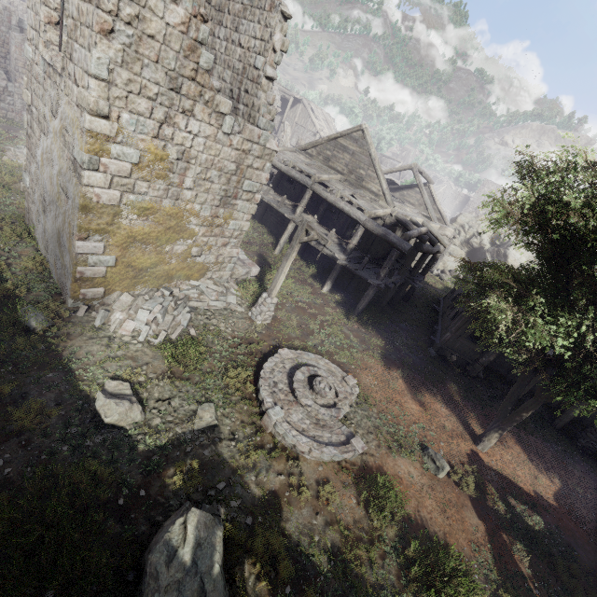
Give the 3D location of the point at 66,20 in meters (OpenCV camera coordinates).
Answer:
(-5.52, -6.63, 7.11)

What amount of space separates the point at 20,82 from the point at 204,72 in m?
22.1

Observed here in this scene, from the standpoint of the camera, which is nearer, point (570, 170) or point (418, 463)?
point (570, 170)

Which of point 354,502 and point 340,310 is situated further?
point 340,310

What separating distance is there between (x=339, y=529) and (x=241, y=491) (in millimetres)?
2548

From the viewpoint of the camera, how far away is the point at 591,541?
32.6 ft

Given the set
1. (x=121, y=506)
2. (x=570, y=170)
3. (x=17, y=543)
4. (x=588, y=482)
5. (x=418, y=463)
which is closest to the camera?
(x=17, y=543)

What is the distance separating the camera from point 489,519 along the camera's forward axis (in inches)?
359

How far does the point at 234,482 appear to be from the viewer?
713 cm

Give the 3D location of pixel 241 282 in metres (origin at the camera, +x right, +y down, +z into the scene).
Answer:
(-2.91, -0.83, 15.12)

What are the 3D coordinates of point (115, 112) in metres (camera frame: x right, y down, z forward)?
(-4.45, -4.52, 7.25)

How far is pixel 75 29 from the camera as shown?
690 cm

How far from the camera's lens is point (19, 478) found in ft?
18.6

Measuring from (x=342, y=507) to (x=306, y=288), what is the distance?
1141 centimetres

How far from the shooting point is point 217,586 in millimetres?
5176

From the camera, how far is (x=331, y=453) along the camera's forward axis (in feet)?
27.2

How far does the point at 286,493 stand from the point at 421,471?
4.84 meters

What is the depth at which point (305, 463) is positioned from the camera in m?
8.30

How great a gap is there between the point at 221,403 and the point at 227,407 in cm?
21

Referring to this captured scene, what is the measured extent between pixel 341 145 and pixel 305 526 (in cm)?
1957

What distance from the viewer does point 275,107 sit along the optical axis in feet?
105

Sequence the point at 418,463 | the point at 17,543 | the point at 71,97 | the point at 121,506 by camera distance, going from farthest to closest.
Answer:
1. the point at 418,463
2. the point at 71,97
3. the point at 121,506
4. the point at 17,543

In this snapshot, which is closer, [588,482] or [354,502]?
[354,502]
